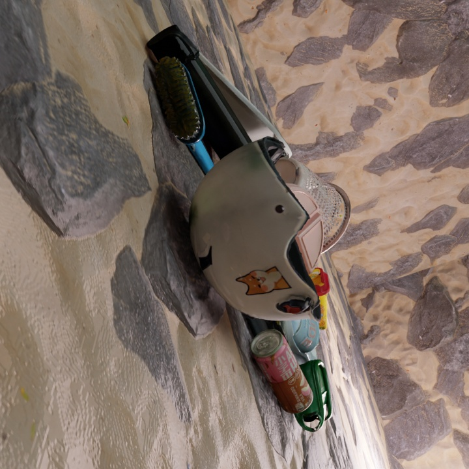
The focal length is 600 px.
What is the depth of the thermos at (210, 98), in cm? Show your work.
Edges: (160, 31), (235, 150)
Actual span parallel to the image plane ≈ 23.9 cm
Span in the image = √((235 - 160)² + (150 - 31)²) = 141 px
Distance = focal length × actual span / span in the image = 600 × 23.9 / 141 = 101.7 cm
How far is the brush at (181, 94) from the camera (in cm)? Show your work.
Edges: (164, 57), (192, 142)
Actual span parallel to the image plane ≈ 14.3 cm
Span in the image = √((192 - 164)² + (142 - 57)²) = 89 px
Distance = focal length × actual span / span in the image = 600 × 14.3 / 89 = 96.4 cm
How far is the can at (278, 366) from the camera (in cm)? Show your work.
Edges: (261, 332), (301, 411)
Actual span parallel to the image plane ≈ 14.4 cm
Span in the image = √((301 - 261)² + (411 - 332)²) = 89 px
Distance = focal length × actual span / span in the image = 600 × 14.4 / 89 = 97.1 cm
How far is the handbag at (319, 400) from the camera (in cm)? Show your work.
Edges: (318, 359), (311, 432)
Actual span parallel to the image plane ≈ 13.7 cm
Span in the image = √((318 - 311)² + (432 - 359)²) = 73 px
Distance = focal length × actual span / span in the image = 600 × 13.7 / 73 = 112.6 cm
